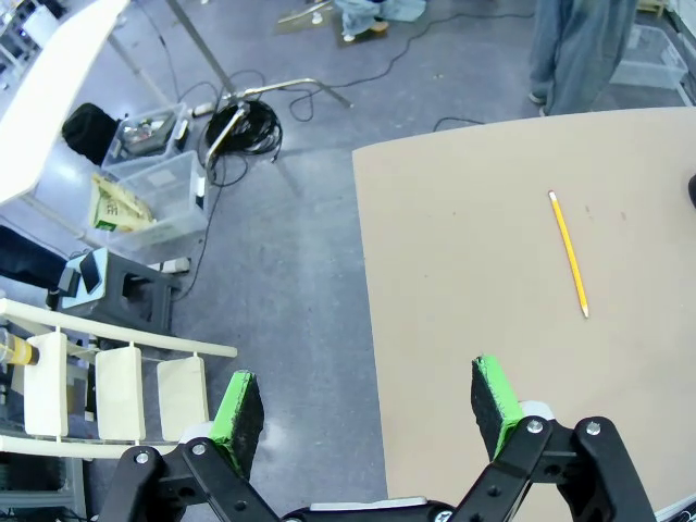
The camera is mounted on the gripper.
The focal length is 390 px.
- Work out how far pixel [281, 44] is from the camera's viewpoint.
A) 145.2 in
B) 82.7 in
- B
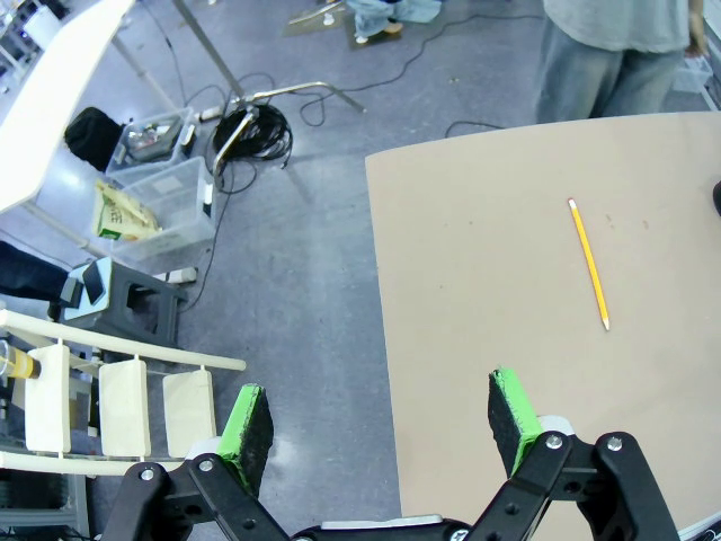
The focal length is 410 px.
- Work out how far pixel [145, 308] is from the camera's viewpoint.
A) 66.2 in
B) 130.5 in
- A
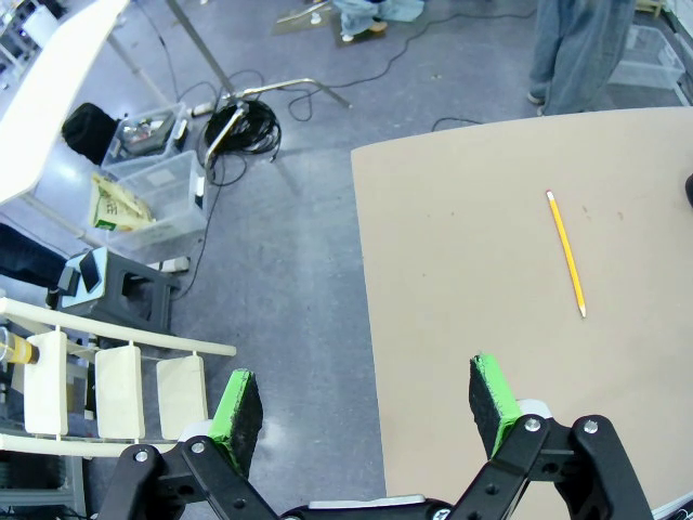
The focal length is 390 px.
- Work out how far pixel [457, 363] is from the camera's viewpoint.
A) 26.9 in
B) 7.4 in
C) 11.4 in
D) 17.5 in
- D
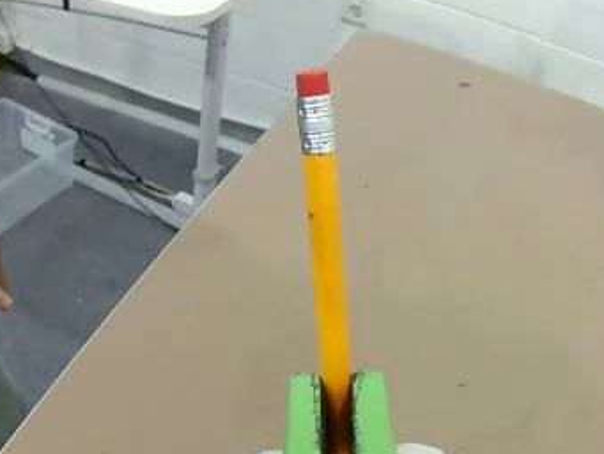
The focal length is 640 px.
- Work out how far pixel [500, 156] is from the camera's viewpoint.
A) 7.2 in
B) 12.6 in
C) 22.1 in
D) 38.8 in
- C
